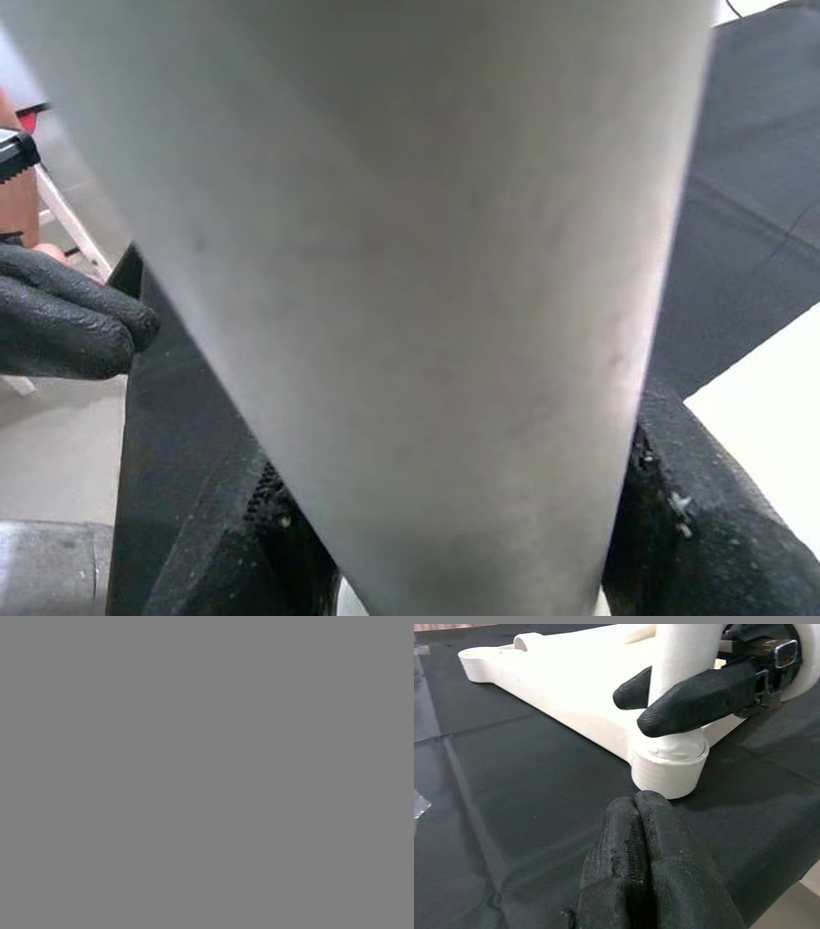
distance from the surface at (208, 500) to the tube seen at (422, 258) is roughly 5 cm
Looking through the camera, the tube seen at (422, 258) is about 4 cm away.
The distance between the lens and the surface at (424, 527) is 5 cm.
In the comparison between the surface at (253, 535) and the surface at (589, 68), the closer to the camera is the surface at (589, 68).
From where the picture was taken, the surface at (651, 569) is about 6 cm away.
